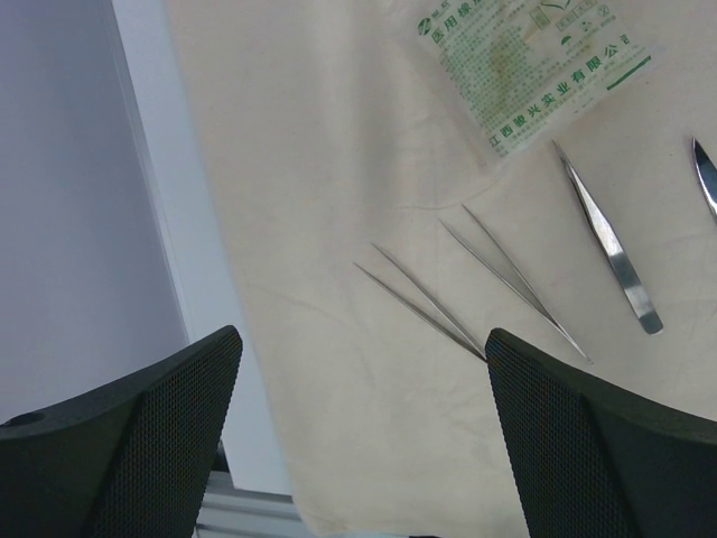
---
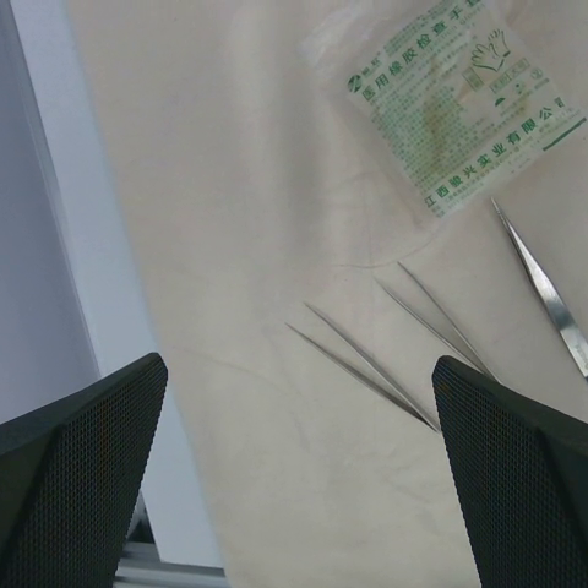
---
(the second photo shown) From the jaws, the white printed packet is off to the right as seen in the photo.
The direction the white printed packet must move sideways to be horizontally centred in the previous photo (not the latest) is left.
